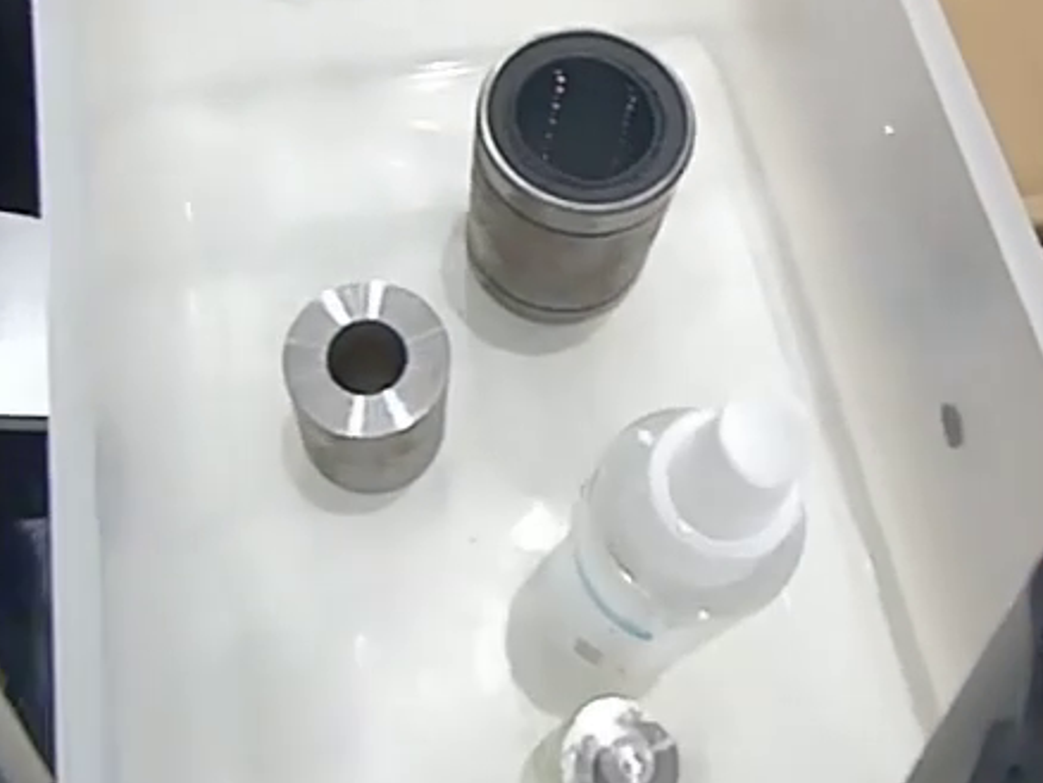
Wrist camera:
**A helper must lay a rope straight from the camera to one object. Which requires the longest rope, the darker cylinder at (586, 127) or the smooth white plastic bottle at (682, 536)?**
the darker cylinder

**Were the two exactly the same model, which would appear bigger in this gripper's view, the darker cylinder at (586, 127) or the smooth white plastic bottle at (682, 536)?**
the smooth white plastic bottle

